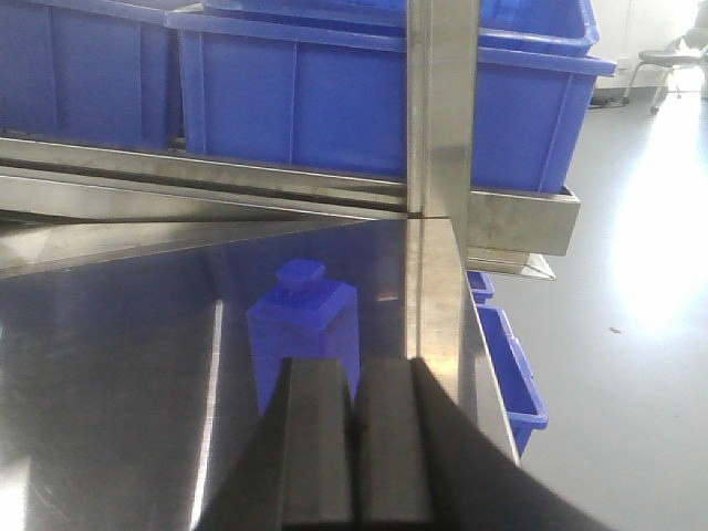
(1) How far is the surface at x=111, y=139 from the surface at x=659, y=321?
Solution: about 1.616 meters
(2) I want to know how far the surface at x=398, y=69 is from the camera.
Solution: about 0.582 meters
(3) What's the depth of the surface at x=70, y=142 in this frame?
Solution: about 0.623 meters
(4) How much farther from the viewer is the surface at x=659, y=321 than the surface at x=111, y=139?
Solution: about 0.985 meters
(5) How far from the camera would you say the surface at x=641, y=238 is?
Solution: about 2.180 meters
(6) Work out how far the surface at x=481, y=499 is from the camera's viewpoint.
Solution: about 0.070 meters
